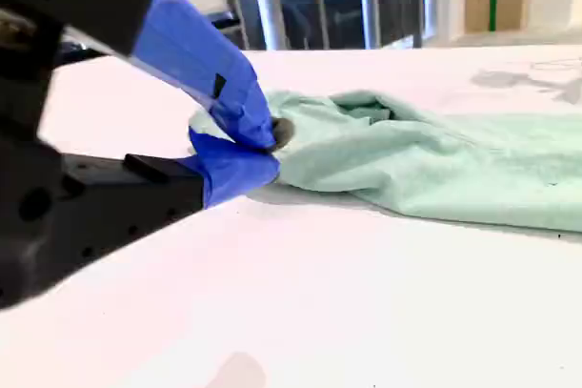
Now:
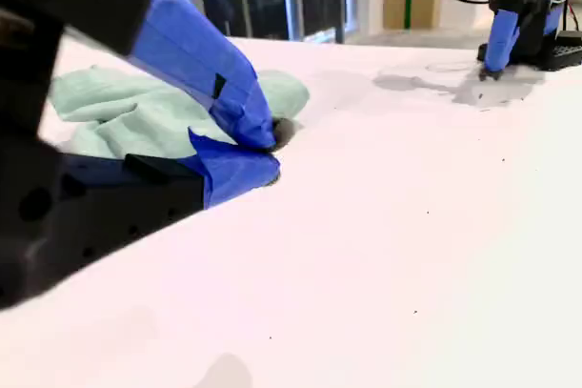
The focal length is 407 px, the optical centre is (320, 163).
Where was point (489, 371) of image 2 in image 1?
out of view
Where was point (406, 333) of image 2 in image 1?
out of view
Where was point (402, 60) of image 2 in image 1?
[493, 61]
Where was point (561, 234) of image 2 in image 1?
out of view
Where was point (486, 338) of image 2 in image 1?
out of view
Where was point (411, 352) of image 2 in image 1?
out of view
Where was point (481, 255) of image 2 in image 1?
out of view
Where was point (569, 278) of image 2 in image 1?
out of view
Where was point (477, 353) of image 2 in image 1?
out of view
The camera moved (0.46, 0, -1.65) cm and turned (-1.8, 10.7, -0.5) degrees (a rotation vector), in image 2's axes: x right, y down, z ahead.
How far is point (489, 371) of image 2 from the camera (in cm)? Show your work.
In image 1: out of view, so can't triangulate
Depth ≈ 13.1 cm
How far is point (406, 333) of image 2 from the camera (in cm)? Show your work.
In image 1: out of view, so can't triangulate
Depth ≈ 14.5 cm
